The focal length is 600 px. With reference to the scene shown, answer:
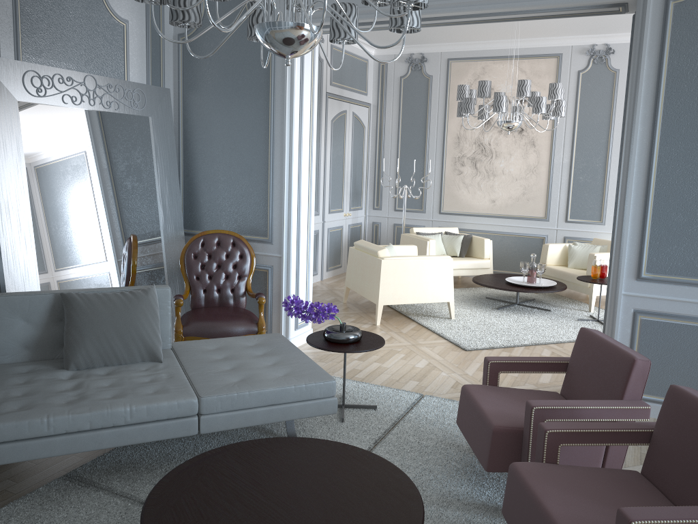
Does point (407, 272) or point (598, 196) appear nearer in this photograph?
point (407, 272)

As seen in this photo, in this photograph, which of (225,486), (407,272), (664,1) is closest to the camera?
(225,486)

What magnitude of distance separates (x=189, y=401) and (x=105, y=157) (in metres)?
2.03

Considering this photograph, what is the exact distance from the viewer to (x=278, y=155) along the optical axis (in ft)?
13.4

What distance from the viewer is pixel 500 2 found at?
11.1 feet

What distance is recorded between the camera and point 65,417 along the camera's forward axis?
7.18 ft

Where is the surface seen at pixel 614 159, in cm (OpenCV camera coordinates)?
(286, -98, 651)

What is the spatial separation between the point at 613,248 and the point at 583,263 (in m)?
2.98

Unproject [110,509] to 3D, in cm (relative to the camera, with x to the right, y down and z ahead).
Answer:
(-88, 95, 223)

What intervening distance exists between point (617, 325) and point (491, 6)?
1895 mm

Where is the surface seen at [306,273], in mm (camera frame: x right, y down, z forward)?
(-307, 162, 4361)

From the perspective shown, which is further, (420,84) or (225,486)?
(420,84)

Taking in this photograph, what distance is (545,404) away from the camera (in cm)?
218

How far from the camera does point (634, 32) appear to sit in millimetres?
3114

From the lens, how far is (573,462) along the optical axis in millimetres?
2274

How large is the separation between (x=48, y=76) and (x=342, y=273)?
14.4ft

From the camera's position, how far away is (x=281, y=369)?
2753mm

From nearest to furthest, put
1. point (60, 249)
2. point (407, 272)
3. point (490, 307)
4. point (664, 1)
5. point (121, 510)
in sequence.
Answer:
point (121, 510), point (664, 1), point (60, 249), point (407, 272), point (490, 307)

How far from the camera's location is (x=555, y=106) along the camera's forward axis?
5391 mm

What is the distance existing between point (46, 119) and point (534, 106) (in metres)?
3.77

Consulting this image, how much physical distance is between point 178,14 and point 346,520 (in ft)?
5.92

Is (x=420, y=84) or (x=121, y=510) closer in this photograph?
(x=121, y=510)

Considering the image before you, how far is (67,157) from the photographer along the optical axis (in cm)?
352
